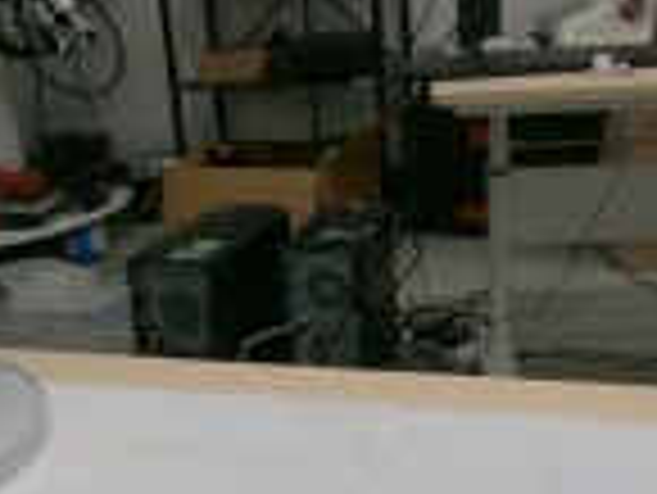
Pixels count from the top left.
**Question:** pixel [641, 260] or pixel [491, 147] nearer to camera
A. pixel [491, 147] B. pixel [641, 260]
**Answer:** A

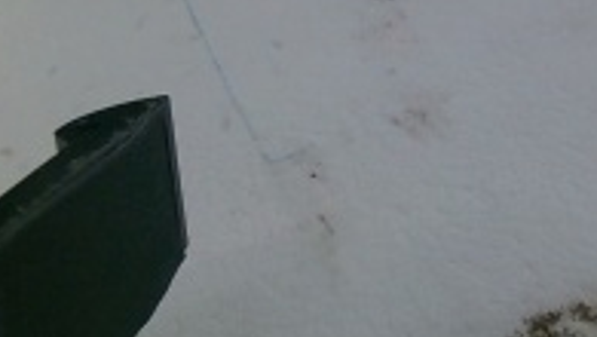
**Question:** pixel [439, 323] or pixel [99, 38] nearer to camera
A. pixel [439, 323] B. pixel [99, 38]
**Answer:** A

